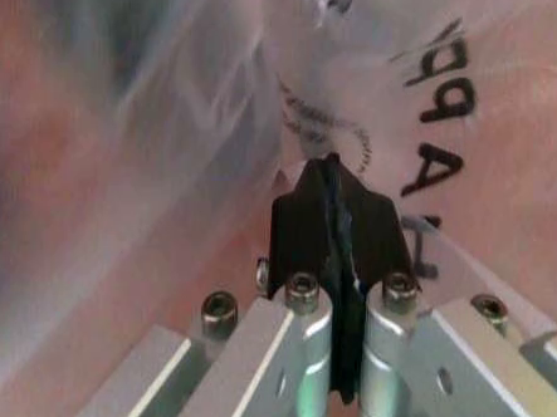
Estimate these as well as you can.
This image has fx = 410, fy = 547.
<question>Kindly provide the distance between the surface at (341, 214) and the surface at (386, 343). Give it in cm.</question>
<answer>3.2 centimeters</answer>
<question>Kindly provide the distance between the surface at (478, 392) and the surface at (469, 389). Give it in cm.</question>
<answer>0.2 centimeters</answer>
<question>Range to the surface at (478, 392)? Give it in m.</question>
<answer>0.065 meters</answer>
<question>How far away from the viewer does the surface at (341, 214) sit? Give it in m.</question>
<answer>0.113 meters</answer>
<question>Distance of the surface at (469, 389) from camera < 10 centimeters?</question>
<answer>Yes</answer>
